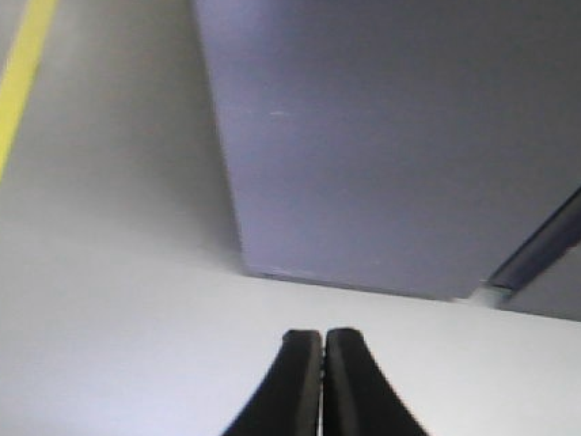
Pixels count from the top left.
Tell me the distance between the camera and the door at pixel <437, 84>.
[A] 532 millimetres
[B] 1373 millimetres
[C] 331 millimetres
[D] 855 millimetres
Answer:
A
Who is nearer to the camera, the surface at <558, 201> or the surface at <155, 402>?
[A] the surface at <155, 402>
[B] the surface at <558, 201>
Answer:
B
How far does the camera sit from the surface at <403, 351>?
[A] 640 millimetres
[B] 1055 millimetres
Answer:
B
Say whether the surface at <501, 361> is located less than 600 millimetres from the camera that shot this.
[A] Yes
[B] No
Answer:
B
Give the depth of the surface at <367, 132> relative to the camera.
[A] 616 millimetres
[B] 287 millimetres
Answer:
A
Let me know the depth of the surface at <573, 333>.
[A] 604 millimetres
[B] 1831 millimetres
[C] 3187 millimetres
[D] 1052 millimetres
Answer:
D
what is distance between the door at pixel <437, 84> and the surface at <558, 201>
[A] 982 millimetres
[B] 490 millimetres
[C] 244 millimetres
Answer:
C
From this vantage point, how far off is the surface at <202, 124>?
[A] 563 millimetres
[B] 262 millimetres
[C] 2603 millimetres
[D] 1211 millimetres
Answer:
D
